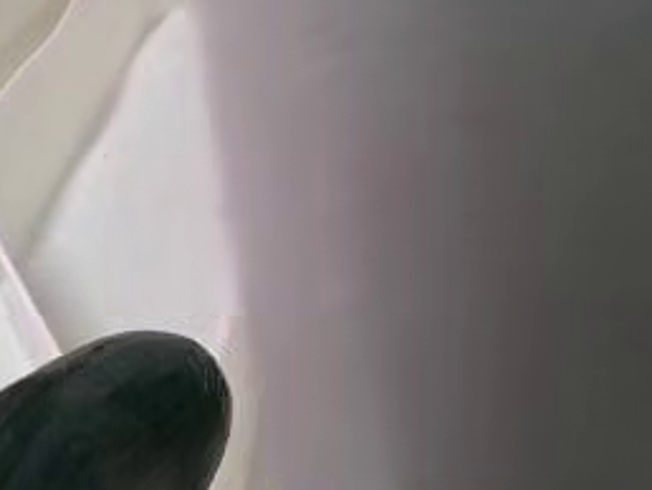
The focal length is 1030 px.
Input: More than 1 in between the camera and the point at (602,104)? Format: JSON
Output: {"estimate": true}
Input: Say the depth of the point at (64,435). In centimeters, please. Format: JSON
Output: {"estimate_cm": 7.3}
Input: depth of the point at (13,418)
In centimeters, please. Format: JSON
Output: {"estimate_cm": 7.4}
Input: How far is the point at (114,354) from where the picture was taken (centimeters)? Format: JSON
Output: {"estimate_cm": 8.7}
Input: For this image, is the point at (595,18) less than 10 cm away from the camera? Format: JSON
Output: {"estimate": true}
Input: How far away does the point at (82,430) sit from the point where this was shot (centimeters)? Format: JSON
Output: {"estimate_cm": 7.5}
